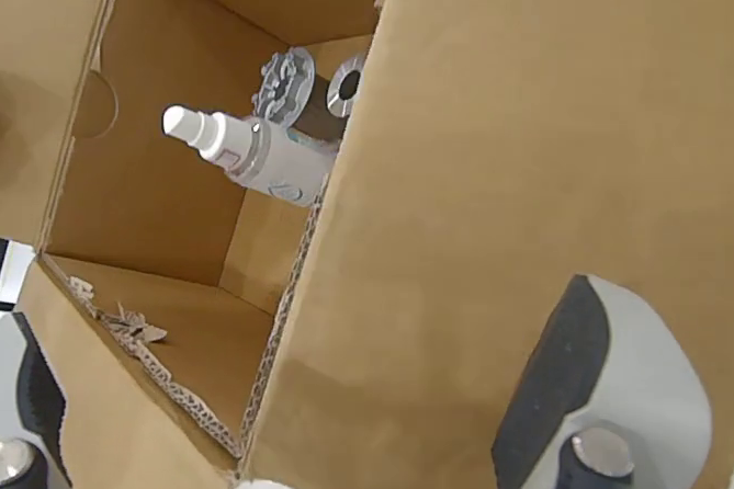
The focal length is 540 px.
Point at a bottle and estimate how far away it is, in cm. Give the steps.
Position in the image: (251, 148)
Edge pixels: (233, 182), (256, 117)
Span in the image = √((256 − 233)² + (182 − 117)²) = 69 px
Physical span ≈ 4.0 cm
Depth = focal length × physical span / span in the image = 540 × 4.0 / 69 = 31.3 cm
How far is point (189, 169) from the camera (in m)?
0.453
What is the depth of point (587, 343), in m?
0.087
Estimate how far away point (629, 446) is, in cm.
7.7
